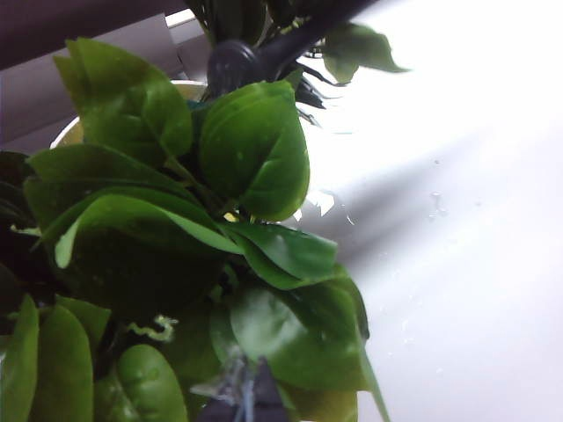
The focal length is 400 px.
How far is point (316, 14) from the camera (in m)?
0.243
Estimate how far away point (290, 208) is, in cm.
15.7
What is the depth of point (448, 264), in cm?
37.4
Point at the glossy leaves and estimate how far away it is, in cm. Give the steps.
Position in the image: (256, 149)
Edges: (237, 89), (268, 220)
Apparent size = sqrt((268 - 237)^2 + (220 - 89)^2) = 135 px
Physical size ≈ 5.1 cm
Distance from the camera = focal length * physical size / apparent size = 400 * 5.1 / 135 = 15.1 cm
